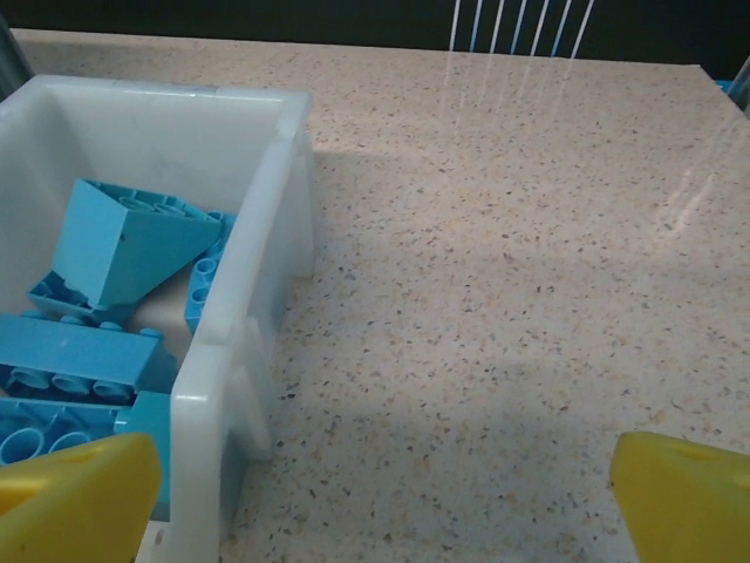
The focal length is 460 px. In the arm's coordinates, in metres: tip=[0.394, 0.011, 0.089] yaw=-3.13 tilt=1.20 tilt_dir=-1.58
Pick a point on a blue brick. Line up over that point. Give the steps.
Blue brick: at (125, 237)
Where the gripper would land: (371, 551)
Gap right in the picture ~ -0.092 m
Gap up in the picture ~ 0.087 m
Picture right, in the arm's axes = (cos(yaw), sin(yaw)) = (cos(-3.13), sin(-3.13)) = (-1.000, -0.012)
Picture up, in the arm's axes = (-sin(yaw), cos(yaw)) = (0.012, -1.000)
Move = gap right * picture right + gap up * picture up = -0.092 * (-1.000, -0.012) + 0.087 * (0.012, -1.000) = (0.093, -0.086) m
New position = tip + move = (0.394, 0.011) + (0.093, -0.086) = (0.487, -0.075) m
Length of the move = sqrt(0.093**2 + (-0.086)**2) = 0.127 m
Lined up before moving (within 0.02 m)? 0.127 >= 0.02, so no
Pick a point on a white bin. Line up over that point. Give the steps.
White bin: at (227, 149)
Where the gripper would land: (371, 551)
Gap right in the picture ~ -0.067 m
Gap up in the picture ~ 0.145 m
Picture right, in the arm's axes = (cos(yaw), sin(yaw)) = (cos(-3.13), sin(-3.13)) = (-1.000, -0.012)
Picture up, in the arm's axes = (-sin(yaw), cos(yaw)) = (0.012, -1.000)
Move = gap right * picture right + gap up * picture up = -0.067 * (-1.000, -0.012) + 0.145 * (0.012, -1.000) = (0.069, -0.144) m
New position = tip + move = (0.394, 0.011) + (0.069, -0.144) = (0.463, -0.133) m
Length of the move = sqrt(0.069**2 + (-0.144)**2) = 0.160 m
Lined up before moving (within 0.02 m)? 0.160 >= 0.02, so no
